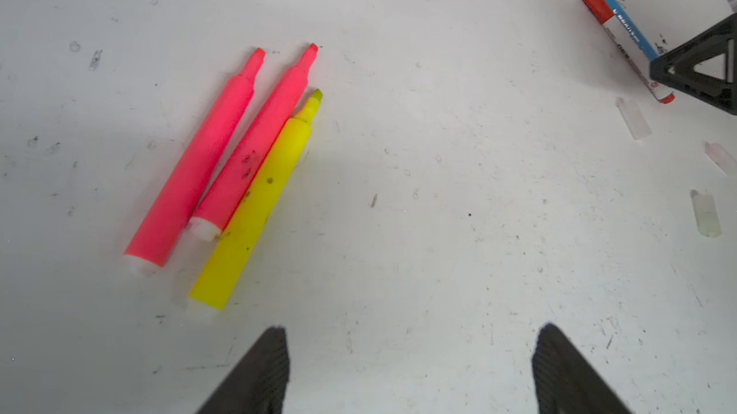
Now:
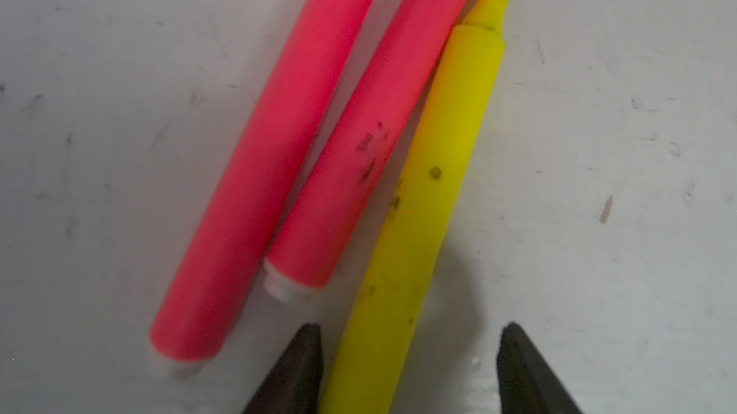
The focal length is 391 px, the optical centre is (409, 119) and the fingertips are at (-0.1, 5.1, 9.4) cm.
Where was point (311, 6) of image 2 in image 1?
[220, 101]
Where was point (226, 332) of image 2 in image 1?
[169, 254]
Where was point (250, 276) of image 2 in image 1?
[182, 226]
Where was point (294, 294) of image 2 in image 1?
[209, 231]
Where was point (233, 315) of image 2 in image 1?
[172, 246]
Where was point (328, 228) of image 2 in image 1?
[226, 199]
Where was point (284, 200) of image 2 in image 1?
[201, 191]
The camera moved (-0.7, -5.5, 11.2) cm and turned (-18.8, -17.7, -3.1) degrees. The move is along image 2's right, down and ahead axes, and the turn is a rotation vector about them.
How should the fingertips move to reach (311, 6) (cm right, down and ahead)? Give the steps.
Match in image 1: (220, 101)
Lens distortion: small, but non-square pixels can throw off triangulation
Depth ≈ 9.5 cm
Right of the camera = (x - centre x) · depth / focal length = (311 - 409) · 9.5 / 391 = -2.4 cm
Down from the camera = (y - centre y) · depth / focal length = (6 - 119) · 9.5 / 391 = -2.7 cm
Offset = (right, down, depth) - fingertips = (-2.4, -2.7, 9.5) - (-0.1, 5.1, 9.4) = (-2.3, -7.8, 0.1) cm
Between the fingers? no
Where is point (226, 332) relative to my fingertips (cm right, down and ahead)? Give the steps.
Match in image 1: (169, 254)
Lens distortion: small
Without the rotation = (169, 254) rotated by (18.8, 17.7, 3.1) degrees = (318, 104)
Disparity in y = 104 - 332 = -228 px
Pixels from centre = 104 - 119 = -15 px
Depth = (focal length · move down - pixels from centre · move ahead) / disparity = (391 · (-5.5) - (-15) · 11.2) / (-228) = (-2150.5 - (-168)) / (-228) = -1982.5 / (-228) = 8.7 cm
Right of the camera ≈ -4.1 cm
Down from the camera ≈ 4.4 cm
Offset = (right, down, depth) - fingertips = (-4.1, 4.4, 8.7) - (-0.1, 5.1, 9.4) = (-4.0, -0.7, -0.7) cm
Between the fingers? maybe
